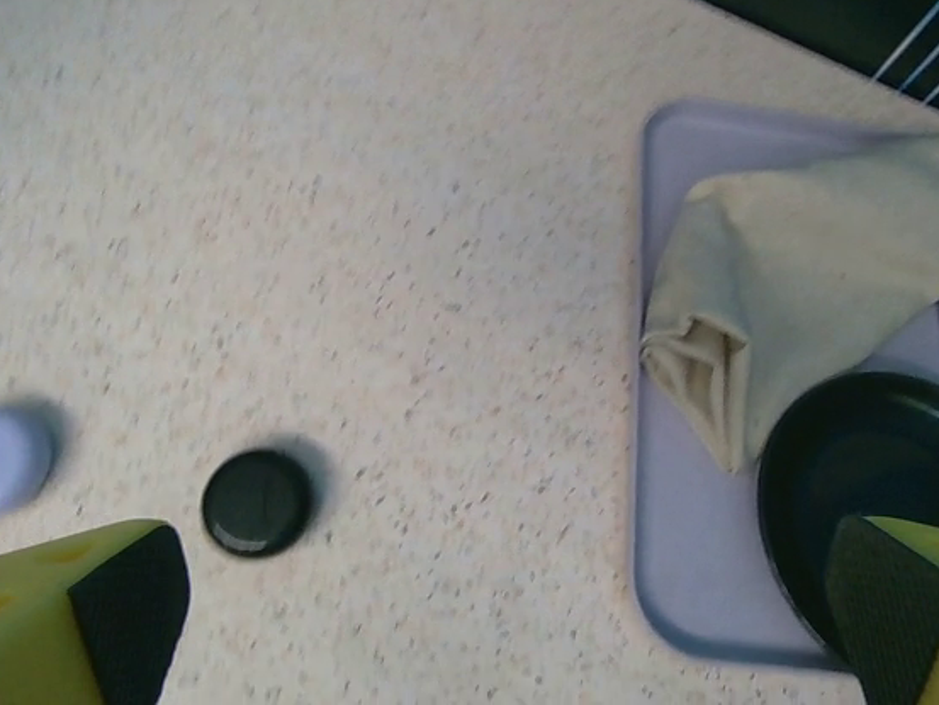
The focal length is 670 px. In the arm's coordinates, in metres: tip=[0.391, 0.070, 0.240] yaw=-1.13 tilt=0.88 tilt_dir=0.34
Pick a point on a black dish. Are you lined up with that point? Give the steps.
Black dish: at (902, 501)
Where the gripper would land if lowered vertically: (449, 582)
Offset right in the picture ≈ 0.220 m
Offset up in the picture ≈ 0.033 m
Picture right, in the arm's axes = (cos(yaw), sin(yaw)) = (cos(-1.13), sin(-1.13)) = (0.427, -0.904)
Picture up, in the arm's axes = (-sin(yaw), cos(yaw)) = (0.904, 0.427)
Move = offset right * picture right + offset up * picture up = 0.220 * (0.427, -0.904) + 0.033 * (0.904, 0.427) = (0.124, -0.185) m
Goal = tip + move = (0.391, 0.070) + (0.124, -0.185) = (0.515, -0.115) m
Length of the move = sqrt(0.124^2 + (-0.185)^2) = 0.223 m
Lined up (within 0.02 m)? 0.223 >= 0.02, so no
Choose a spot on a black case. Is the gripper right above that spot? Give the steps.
Black case: at (260, 503)
Where the gripper would land if lowered vertically: (449, 582)
Offset right in the picture ≈ -0.084 m
Offset up in the picture ≈ 0.033 m
Picture right, in the arm's axes = (cos(yaw), sin(yaw)) = (cos(-1.13), sin(-1.13)) = (0.427, -0.904)
Picture up, in the arm's axes = (-sin(yaw), cos(yaw)) = (0.904, 0.427)
Move = offset right * picture right + offset up * picture up = -0.084 * (0.427, -0.904) + 0.033 * (0.904, 0.427) = (-0.006, 0.090) m
Goal = tip + move = (0.391, 0.070) + (-0.006, 0.090) = (0.385, 0.160) m
Length of the move = sqrt((-0.006)^2 + 0.090^2) = 0.090 m
Lined up (within 0.02 m)? 0.090 >= 0.02, so no
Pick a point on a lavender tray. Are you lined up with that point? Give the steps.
Lavender tray: at (715, 485)
Where the gripper would land if lowered vertically: (449, 582)
Offset right in the picture ≈ 0.130 m
Offset up in the picture ≈ 0.044 m
Picture right, in the arm's axes = (cos(yaw), sin(yaw)) = (cos(-1.13), sin(-1.13)) = (0.427, -0.904)
Picture up, in the arm's axes = (-sin(yaw), cos(yaw)) = (0.904, 0.427)
Move = offset right * picture right + offset up * picture up = 0.130 * (0.427, -0.904) + 0.044 * (0.904, 0.427) = (0.095, -0.099) m
Goal = tip + move = (0.391, 0.070) + (0.095, -0.099) = (0.486, -0.029) m
Length of the move = sqrt(0.095^2 + (-0.099)^2) = 0.137 m
Lined up (within 0.02 m)? 0.137 >= 0.02, so no
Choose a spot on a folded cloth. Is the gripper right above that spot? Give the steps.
Folded cloth: at (798, 279)
Where the gripper would land if lowered vertically: (449, 582)
Offset right in the picture ≈ 0.182 m
Offset up in the picture ≈ 0.147 m
Picture right, in the arm's axes = (cos(yaw), sin(yaw)) = (cos(-1.13), sin(-1.13)) = (0.427, -0.904)
Picture up, in the arm's axes = (-sin(yaw), cos(yaw)) = (0.904, 0.427)
Move = offset right * picture right + offset up * picture up = 0.182 * (0.427, -0.904) + 0.147 * (0.904, 0.427) = (0.211, -0.102) m
Goal = tip + move = (0.391, 0.070) + (0.211, -0.102) = (0.602, -0.032) m
Length of the move = sqrt(0.211^2 + (-0.102)^2) = 0.234 m
Lined up (within 0.02 m)? 0.234 >= 0.02, so no
